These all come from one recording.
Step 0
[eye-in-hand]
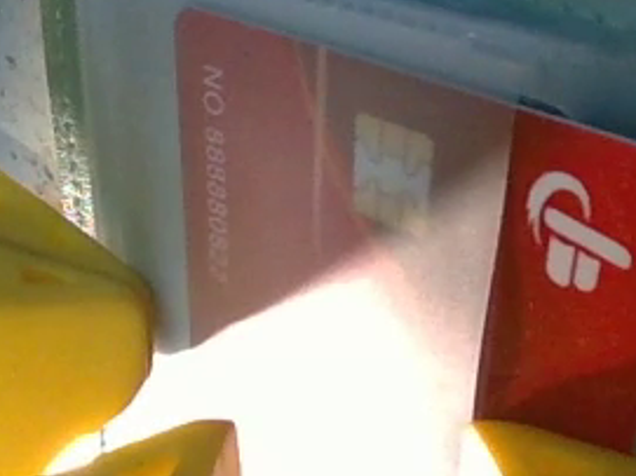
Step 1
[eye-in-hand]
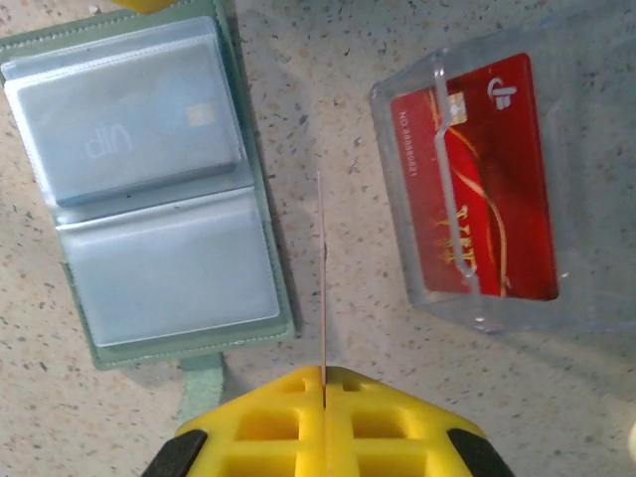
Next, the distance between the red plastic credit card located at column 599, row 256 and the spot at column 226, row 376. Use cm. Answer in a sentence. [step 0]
It's about 5.9 centimetres.
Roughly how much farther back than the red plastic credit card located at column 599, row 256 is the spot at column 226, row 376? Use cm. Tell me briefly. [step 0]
Just about 4.4 centimetres.
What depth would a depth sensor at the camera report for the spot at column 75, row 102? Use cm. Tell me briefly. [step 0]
Roughly 12.6 centimetres from the viewpoint.
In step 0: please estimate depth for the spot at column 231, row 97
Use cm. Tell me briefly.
Roughly 9.9 centimetres.
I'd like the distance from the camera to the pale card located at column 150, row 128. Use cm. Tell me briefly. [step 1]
16.9 centimetres, roughly.
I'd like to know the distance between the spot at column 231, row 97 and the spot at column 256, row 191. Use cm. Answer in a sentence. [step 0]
It's about 1.1 centimetres.
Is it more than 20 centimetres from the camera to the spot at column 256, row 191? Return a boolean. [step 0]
False
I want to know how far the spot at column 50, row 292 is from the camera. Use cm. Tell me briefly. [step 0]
10.7 centimetres from the camera.
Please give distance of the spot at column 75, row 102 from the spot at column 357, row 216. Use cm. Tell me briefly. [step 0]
About 5.2 centimetres.
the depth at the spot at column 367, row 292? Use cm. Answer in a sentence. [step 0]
The spot at column 367, row 292 sits about 9.7 centimetres away.
